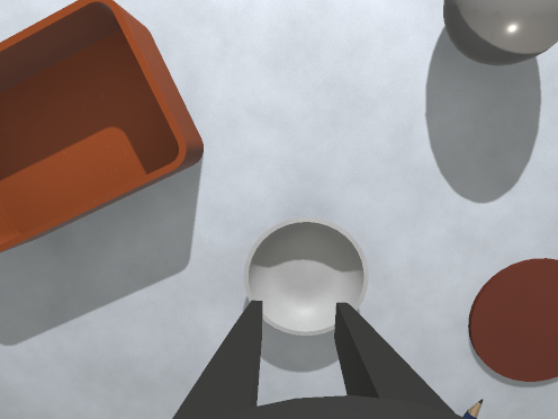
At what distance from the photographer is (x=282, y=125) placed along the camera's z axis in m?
0.249

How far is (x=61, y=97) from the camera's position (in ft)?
0.809

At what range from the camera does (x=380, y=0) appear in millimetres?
235

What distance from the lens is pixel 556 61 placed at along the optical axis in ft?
0.784

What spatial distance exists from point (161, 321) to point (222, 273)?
0.060 metres

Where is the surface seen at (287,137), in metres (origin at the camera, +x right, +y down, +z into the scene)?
(0.005, -0.047, 0.251)

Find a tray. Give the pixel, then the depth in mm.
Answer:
(51, 127), 250 mm

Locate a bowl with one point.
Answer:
[305,275]

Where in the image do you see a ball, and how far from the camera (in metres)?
[515,1], 0.177 metres

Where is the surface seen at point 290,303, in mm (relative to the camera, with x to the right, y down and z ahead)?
(8, 66, 264)

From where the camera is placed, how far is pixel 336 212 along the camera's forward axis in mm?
258

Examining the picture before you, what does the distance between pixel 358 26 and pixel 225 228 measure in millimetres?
156

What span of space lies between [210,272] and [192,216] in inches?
1.64

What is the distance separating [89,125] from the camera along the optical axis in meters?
0.249

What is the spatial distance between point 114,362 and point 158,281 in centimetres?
7.5

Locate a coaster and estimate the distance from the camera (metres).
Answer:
(537, 319), 0.264 metres

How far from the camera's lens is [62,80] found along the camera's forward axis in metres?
0.245

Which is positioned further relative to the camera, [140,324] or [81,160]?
[140,324]

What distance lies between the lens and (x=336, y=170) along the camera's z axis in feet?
0.832
